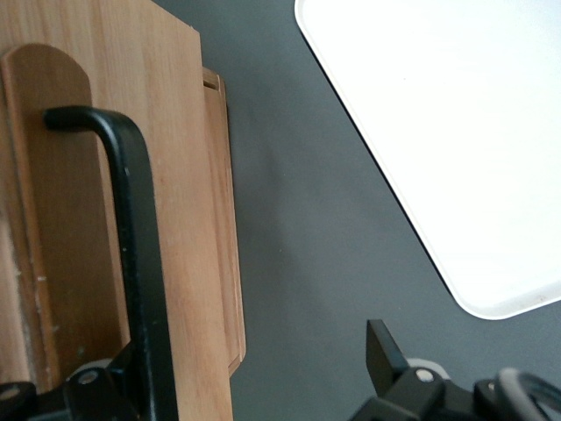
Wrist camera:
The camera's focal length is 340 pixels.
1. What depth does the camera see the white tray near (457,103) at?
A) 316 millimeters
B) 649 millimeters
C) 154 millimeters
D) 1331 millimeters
A
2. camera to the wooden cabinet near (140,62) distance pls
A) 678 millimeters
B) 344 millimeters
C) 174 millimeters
C
